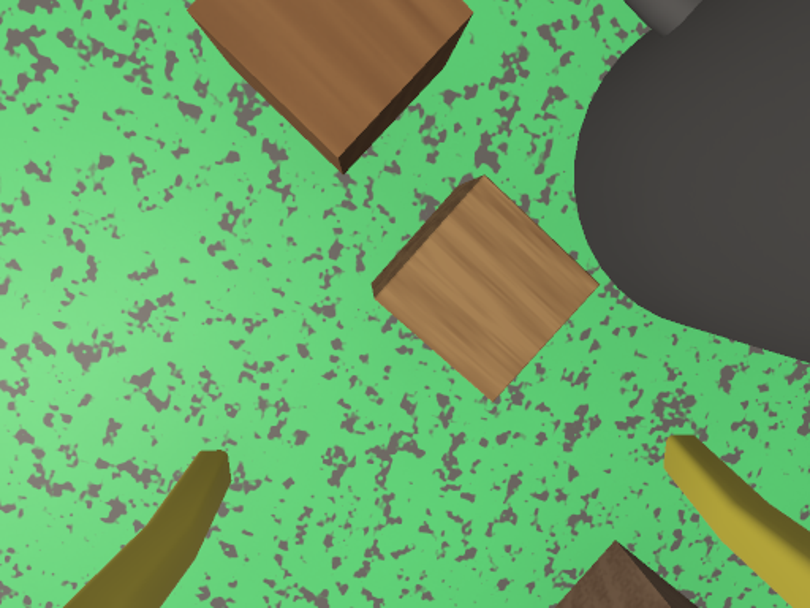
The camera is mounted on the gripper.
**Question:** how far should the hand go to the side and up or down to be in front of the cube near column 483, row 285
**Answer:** Right by 4 mm and up by 45 mm.

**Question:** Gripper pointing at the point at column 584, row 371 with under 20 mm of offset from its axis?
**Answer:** No.

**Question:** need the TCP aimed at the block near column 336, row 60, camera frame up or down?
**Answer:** Up.

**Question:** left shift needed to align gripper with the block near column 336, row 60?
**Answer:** Yes.

